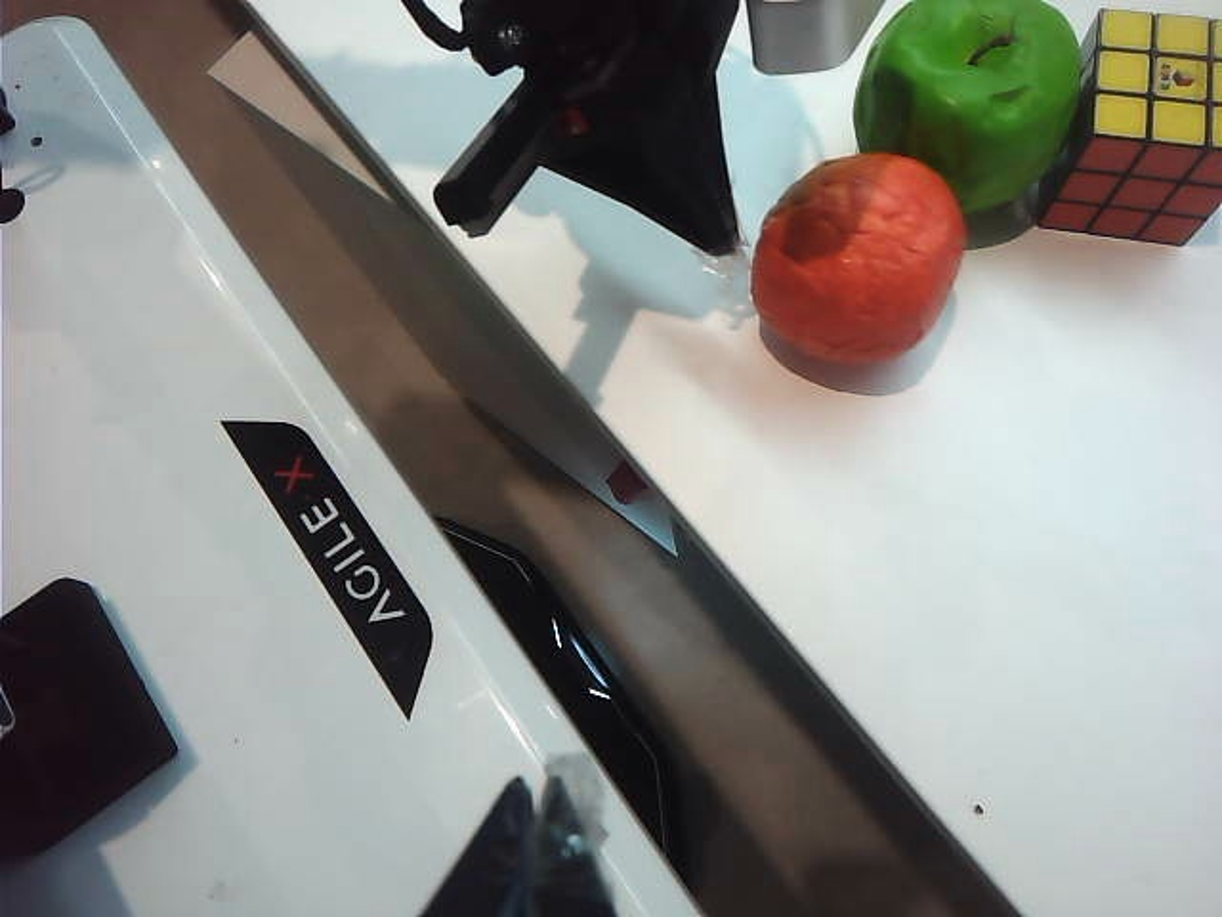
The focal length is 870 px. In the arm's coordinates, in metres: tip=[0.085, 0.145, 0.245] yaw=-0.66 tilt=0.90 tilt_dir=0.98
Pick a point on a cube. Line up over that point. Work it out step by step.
Cube: pixel (1150, 119)
Where the gripper would land: (695, 774)
Gap right in the picture ~ 0.173 m
Gap up in the picture ~ 0.218 m
Picture right, in the arm's axes = (cos(yaw), sin(yaw)) = (cos(-0.66), sin(-0.66)) = (0.790, -0.613)
Picture up, in the arm's axes = (-sin(yaw), cos(yaw)) = (0.613, 0.790)
Move = gap right * picture right + gap up * picture up = 0.173 * (0.790, -0.613) + 0.218 * (0.613, 0.790) = (0.270, 0.066) m
New position = tip + move = (0.085, 0.145) + (0.270, 0.066) = (0.355, 0.211) m
Length of the move = sqrt(0.270**2 + 0.066**2) = 0.278 m
Lined up before the move (within 0.02 m)? 0.278 >= 0.02, so no
